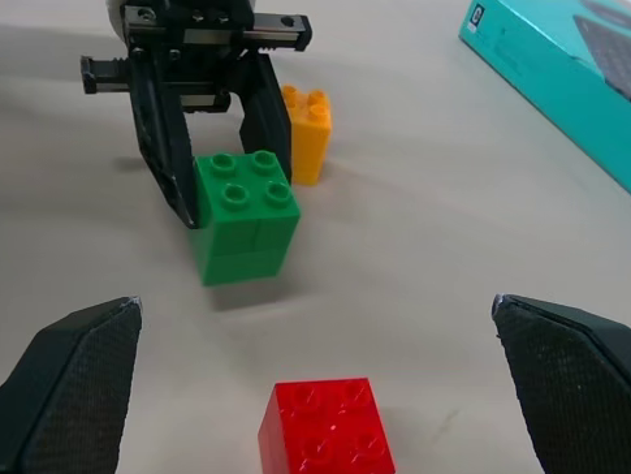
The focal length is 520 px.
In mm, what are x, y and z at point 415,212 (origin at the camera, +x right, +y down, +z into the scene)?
(53, -13, 283)

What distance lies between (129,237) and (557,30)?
35.8 cm

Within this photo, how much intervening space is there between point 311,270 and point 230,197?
6.9cm

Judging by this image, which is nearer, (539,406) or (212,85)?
(539,406)

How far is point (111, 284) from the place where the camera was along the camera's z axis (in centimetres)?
20.3

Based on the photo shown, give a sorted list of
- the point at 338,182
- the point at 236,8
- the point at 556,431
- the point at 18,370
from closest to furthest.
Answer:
the point at 18,370
the point at 556,431
the point at 236,8
the point at 338,182

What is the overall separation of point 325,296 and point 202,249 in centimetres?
6.3

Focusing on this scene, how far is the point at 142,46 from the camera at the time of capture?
202 millimetres

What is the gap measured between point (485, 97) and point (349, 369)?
0.281 metres

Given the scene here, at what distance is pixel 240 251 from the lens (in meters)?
0.188

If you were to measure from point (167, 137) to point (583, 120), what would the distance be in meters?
0.306

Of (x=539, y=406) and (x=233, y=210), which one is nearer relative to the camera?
(x=539, y=406)

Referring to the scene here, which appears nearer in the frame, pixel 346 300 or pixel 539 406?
pixel 539 406

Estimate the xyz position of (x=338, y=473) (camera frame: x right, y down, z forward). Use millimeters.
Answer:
(6, 60, 130)

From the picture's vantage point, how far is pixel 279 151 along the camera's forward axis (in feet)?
0.722

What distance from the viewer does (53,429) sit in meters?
0.058

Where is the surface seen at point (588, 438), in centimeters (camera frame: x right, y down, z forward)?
(3.9, 2.9, 7.5)

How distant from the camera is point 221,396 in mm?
182

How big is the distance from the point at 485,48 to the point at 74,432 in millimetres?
457

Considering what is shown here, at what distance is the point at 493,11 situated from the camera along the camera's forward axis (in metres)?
0.437

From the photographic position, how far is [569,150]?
37.6cm

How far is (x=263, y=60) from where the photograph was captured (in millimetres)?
230

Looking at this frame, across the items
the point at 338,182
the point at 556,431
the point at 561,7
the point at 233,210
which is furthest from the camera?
the point at 561,7
